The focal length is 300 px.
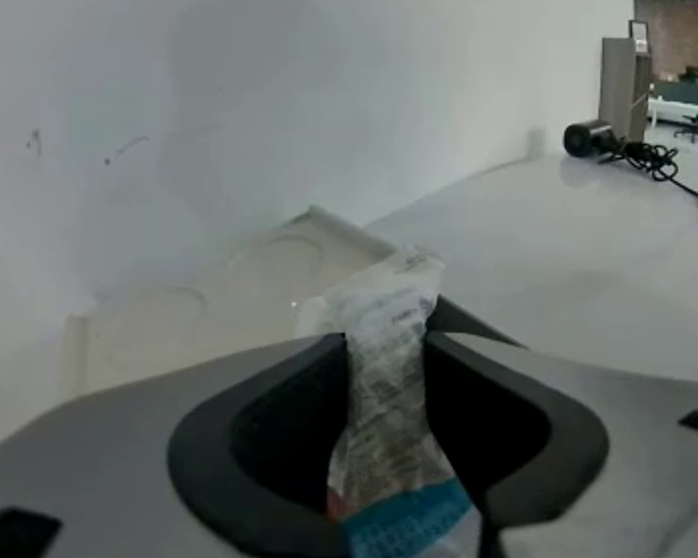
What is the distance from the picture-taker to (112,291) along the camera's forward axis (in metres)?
0.277

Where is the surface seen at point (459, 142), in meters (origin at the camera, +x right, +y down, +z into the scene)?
(0.185, -0.223, 0.443)

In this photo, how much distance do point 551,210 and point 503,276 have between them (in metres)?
0.169

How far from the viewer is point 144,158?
0.235m

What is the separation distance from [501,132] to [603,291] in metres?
0.408

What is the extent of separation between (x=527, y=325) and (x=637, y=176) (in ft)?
1.471

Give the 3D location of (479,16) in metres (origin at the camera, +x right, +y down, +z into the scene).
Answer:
(0.210, -0.417, 0.335)

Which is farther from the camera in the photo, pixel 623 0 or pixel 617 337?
pixel 623 0

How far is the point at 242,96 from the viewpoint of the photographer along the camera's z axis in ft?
0.818

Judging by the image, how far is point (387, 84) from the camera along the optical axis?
32.1 centimetres

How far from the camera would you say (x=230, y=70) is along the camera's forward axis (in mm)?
231

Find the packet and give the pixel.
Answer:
(387, 381)

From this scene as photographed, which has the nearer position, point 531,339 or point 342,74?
point 531,339

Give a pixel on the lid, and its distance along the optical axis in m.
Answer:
[218,301], 0.231 m

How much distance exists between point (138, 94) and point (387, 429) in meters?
0.299

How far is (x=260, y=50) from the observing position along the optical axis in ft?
0.763

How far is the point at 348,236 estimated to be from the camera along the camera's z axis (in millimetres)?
256

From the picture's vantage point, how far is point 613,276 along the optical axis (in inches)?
9.68

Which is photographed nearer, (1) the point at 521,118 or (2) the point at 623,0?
(1) the point at 521,118
